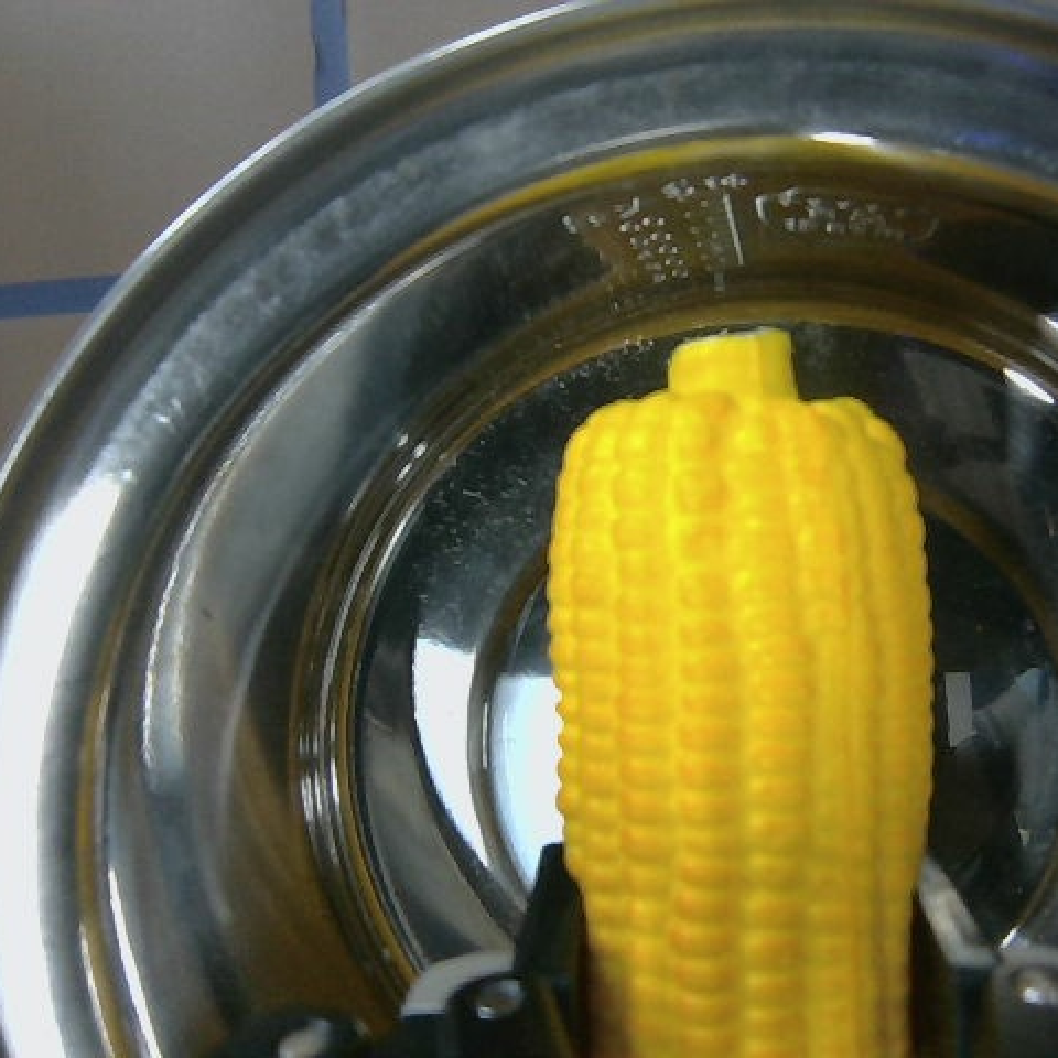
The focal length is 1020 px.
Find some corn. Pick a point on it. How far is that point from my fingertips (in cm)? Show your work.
Where the fingertips would meet: at (737, 901), depth ≈ 16.0 cm
Corn: at (741, 607), depth ≈ 13.1 cm
Ahead = object depth − fingertip depth = 13.1 − 16.0 = -2.9 cm
Right of the fingertips ≈ -0.2 cm
Down from the fingertips ≈ -4.8 cm
Straight-line distance = √(ahead² + right² + down²) = √((-2.9)² + (-0.2)² + (-4.8)²) = 5.6 cm
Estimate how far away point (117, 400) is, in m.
0.143
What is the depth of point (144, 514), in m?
0.150
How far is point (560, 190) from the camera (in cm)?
14.6
